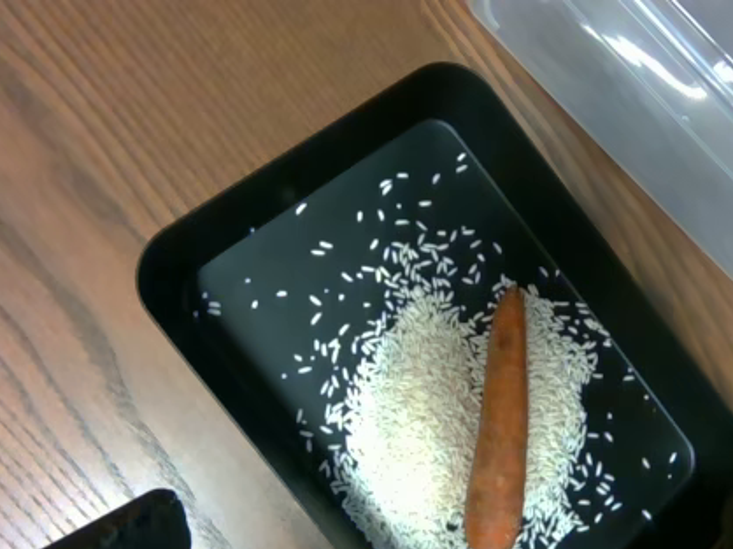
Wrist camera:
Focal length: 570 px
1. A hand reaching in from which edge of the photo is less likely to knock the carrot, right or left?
left
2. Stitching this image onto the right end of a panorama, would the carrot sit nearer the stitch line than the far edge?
no
